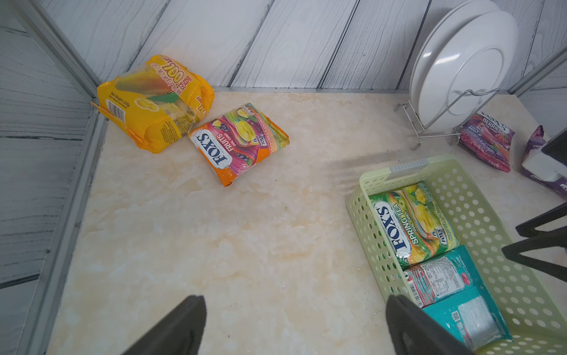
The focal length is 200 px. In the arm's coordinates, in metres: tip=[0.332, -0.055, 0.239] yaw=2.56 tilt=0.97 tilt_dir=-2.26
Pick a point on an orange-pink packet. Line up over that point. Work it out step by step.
Orange-pink packet: pixel (239, 141)
Where the gripper would land: (267, 301)
Gap right in the picture ~ -0.068 m
Gap up in the picture ~ 0.252 m
Picture right, in the arm's axes = (cos(yaw), sin(yaw)) = (cos(2.56), sin(2.56)) = (-0.836, 0.549)
Picture up, in the arm's axes = (-sin(yaw), cos(yaw)) = (-0.549, -0.836)
Move = gap right * picture right + gap up * picture up = -0.068 * (-0.836, 0.549) + 0.252 * (-0.549, -0.836) = (-0.081, -0.248) m
Target = tip + move = (0.332, -0.055) + (-0.081, -0.248) = (0.251, -0.303) m
Length of the move = sqrt((-0.081)**2 + (-0.248)**2) = 0.261 m
Lined up before the move (within 0.02 m)? 0.261 >= 0.02, so no
